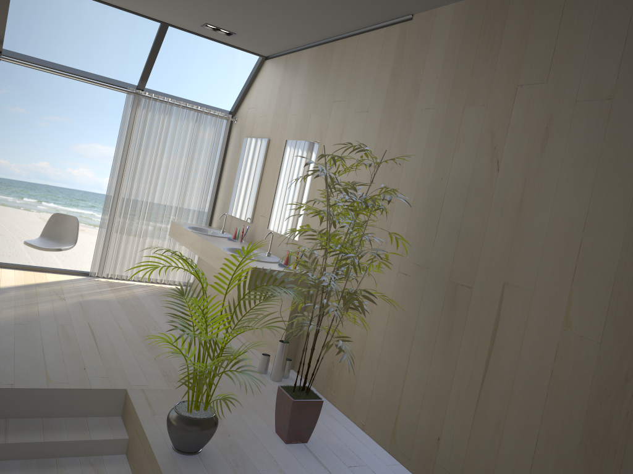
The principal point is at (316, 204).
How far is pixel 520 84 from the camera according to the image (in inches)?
112

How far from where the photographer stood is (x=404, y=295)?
3.35 metres

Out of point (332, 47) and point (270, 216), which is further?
point (270, 216)

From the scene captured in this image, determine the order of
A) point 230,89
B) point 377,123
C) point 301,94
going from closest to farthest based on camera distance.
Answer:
1. point 377,123
2. point 301,94
3. point 230,89

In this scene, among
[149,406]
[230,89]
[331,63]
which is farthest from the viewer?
[230,89]

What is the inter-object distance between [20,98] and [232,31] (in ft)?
38.0

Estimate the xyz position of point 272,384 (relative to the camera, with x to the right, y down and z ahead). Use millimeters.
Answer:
(-312, 1296, 3921)

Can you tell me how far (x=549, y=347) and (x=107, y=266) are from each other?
4.84 meters

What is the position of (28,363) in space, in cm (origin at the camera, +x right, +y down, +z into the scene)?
(-179, 99, 340)

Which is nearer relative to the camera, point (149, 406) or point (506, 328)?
point (506, 328)

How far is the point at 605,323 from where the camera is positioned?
2247mm

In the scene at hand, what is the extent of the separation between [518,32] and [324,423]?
2577mm

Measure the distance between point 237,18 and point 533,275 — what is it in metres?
3.39

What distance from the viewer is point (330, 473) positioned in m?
2.84

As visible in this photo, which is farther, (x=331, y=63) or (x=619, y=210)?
(x=331, y=63)

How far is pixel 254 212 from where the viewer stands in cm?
552

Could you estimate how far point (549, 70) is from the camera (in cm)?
271

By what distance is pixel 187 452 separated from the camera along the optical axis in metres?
2.70

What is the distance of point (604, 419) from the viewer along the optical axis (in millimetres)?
2183

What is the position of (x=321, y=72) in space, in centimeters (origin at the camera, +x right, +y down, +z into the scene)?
(5, -116, 480)

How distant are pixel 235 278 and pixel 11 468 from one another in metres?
1.48

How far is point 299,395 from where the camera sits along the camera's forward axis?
10.1 ft

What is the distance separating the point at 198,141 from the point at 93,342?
2900mm
